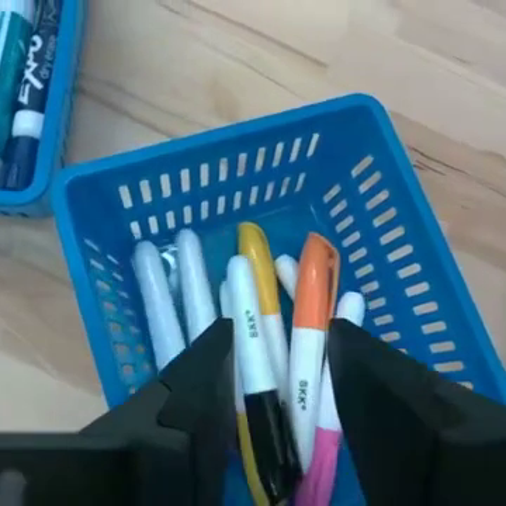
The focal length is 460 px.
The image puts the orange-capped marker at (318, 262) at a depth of 175 mm.
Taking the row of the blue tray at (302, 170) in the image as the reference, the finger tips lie below it.
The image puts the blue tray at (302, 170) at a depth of 182 mm.
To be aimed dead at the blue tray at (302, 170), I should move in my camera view up.
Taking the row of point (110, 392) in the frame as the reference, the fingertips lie above it.
